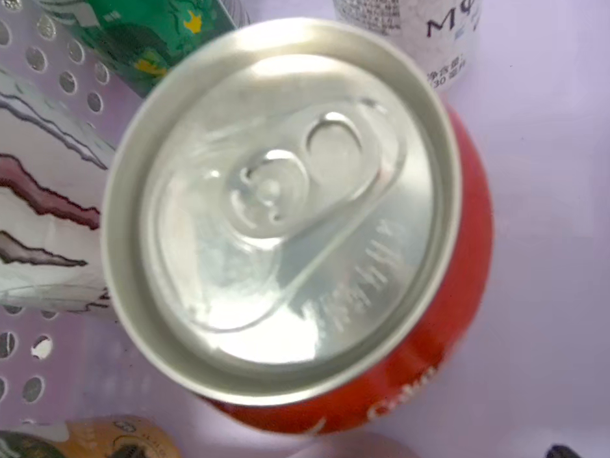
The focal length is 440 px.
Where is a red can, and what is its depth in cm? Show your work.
Location: (301, 221)
Endpoints: (184, 386), (413, 64)
Size in pixels = √((413 − 184)² + (386 − 64)²) = 395 px
Actual size ≈ 5.3 cm
Distance = focal length × actual size ÷ size in pixels = 440 × 5.3 ÷ 395 = 5.9 cm
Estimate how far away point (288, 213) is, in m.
0.065
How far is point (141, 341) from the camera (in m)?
0.062
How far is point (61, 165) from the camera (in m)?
0.115
